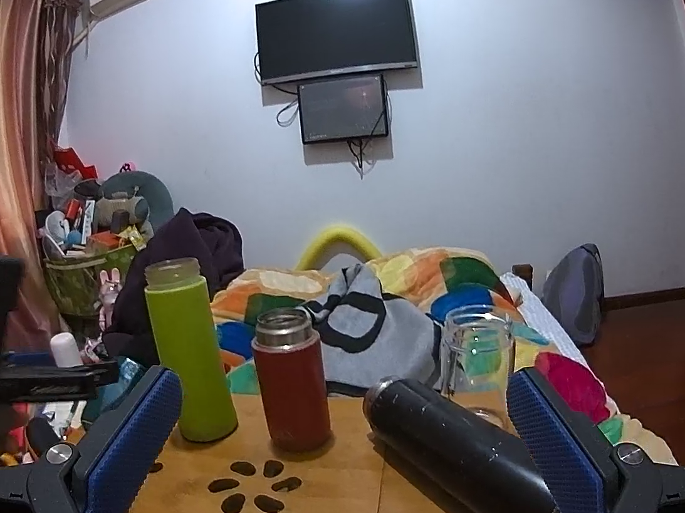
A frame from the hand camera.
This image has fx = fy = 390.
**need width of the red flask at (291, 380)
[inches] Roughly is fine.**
2 inches.

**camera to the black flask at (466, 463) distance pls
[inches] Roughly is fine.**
9 inches.

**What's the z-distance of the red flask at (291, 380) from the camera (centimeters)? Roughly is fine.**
32 centimeters.

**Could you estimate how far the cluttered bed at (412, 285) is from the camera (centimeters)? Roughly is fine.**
101 centimeters.

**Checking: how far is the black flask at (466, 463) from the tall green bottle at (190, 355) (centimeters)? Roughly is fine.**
26 centimeters.

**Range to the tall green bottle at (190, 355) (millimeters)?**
337 millimeters.

